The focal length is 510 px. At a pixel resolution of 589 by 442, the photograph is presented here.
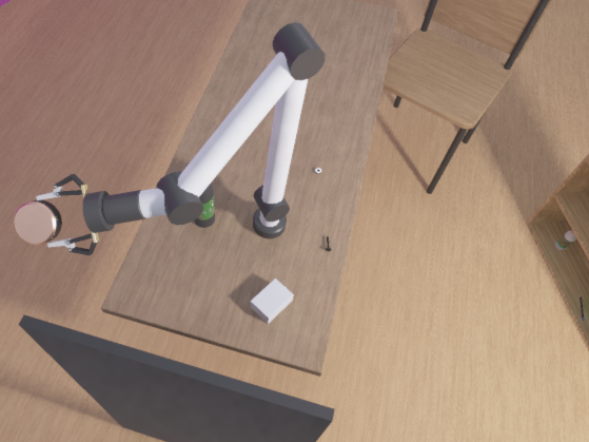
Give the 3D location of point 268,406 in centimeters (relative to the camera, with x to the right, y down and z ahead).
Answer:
(-4.7, 32.2, 89.0)

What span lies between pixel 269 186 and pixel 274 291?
0.850 feet

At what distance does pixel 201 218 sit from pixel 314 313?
1.248 feet

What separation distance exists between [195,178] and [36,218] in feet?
1.054

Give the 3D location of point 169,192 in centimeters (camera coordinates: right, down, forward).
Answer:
(-23.1, -5.2, 91.8)

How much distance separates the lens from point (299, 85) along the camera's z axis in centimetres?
94.8

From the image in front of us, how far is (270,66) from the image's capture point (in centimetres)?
90.0

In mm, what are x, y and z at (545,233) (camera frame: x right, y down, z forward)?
(1070, 53, 2296)

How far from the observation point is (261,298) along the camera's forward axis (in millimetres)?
1238

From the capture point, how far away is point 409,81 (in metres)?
2.077

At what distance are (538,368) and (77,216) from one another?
75.86 inches

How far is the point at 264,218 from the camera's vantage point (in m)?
1.287

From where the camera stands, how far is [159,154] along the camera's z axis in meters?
2.347

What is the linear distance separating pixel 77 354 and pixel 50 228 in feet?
0.821

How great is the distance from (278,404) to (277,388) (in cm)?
102.6

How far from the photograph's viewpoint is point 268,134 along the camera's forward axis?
1.566 m

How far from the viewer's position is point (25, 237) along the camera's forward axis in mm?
942

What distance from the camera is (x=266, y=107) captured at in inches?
35.76
